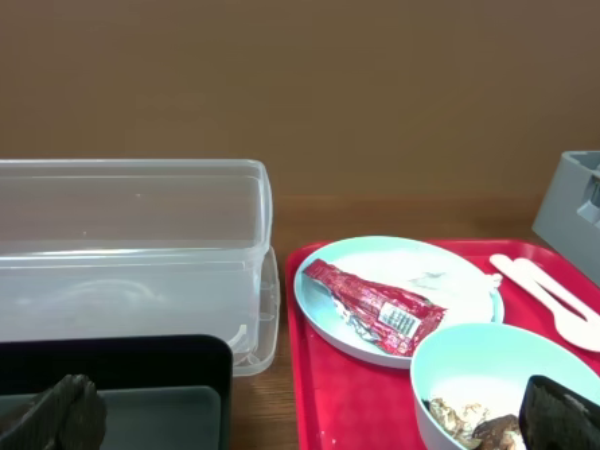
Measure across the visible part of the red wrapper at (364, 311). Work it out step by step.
True span ≈ 4.3 cm
Endpoints: (356, 329), (379, 283)
Span in pixels = √((379 − 356)² + (329 − 283)²) = 51 px
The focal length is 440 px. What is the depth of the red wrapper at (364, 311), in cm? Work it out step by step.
Distance from the camera = focal length × true span ÷ span in pixels = 440 × 4.3 ÷ 51 = 37.1 cm
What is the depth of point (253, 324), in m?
0.312
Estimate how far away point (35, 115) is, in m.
0.544
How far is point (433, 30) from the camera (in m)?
0.554
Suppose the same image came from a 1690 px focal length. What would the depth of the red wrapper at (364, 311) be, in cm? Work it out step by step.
Distance from the camera = focal length × true span ÷ span in pixels = 1690 × 4.3 ÷ 51 = 142.5 cm
